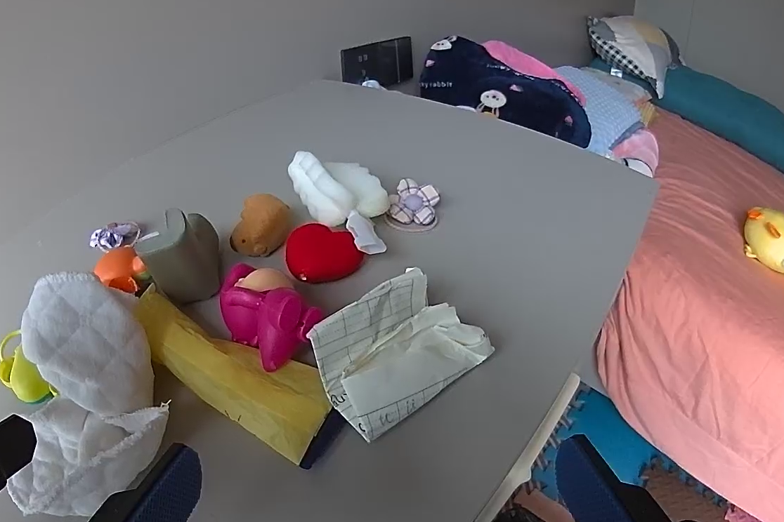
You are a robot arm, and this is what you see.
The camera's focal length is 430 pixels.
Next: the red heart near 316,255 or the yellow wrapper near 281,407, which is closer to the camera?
the yellow wrapper
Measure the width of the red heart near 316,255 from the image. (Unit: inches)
2 inches
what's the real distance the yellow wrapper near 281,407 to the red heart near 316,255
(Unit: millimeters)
99 millimeters
